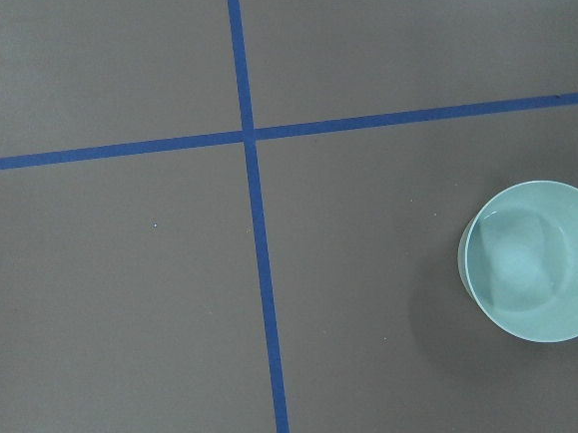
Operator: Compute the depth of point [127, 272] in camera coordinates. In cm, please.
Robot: 39.0 centimetres
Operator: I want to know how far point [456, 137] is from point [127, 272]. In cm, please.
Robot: 30.5 centimetres
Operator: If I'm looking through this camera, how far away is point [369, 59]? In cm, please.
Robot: 40.6 centimetres
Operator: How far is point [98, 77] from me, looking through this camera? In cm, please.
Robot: 40.1 centimetres
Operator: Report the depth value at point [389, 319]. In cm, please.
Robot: 39.1 centimetres
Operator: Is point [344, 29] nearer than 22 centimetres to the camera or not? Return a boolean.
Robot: False
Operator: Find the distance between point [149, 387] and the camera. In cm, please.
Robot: 38.4 centimetres
